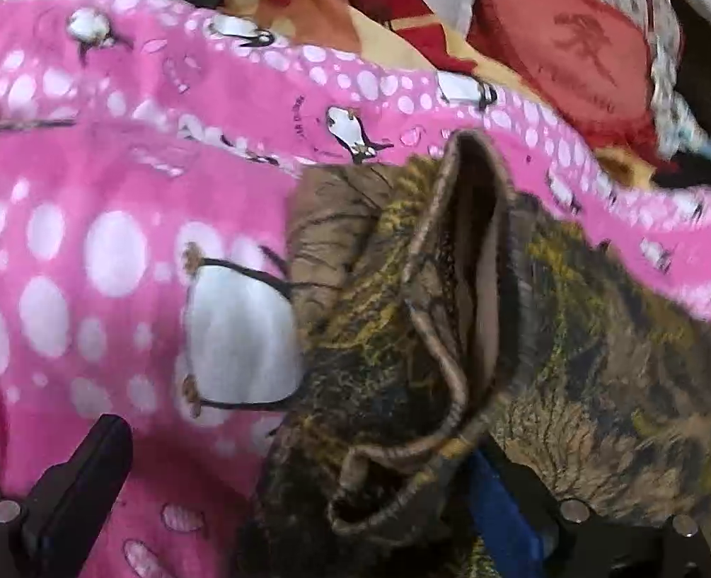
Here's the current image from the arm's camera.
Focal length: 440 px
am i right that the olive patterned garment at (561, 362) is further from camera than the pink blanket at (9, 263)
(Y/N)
Y.
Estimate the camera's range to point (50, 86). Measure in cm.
About 16.6 centimeters.
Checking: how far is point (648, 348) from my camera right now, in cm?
About 15.4 centimeters.
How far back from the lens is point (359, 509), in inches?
About 3.5 inches.
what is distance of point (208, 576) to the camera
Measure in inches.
About 3.9 inches.
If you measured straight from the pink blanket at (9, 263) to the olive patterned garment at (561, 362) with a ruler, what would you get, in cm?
About 17.4 centimeters.
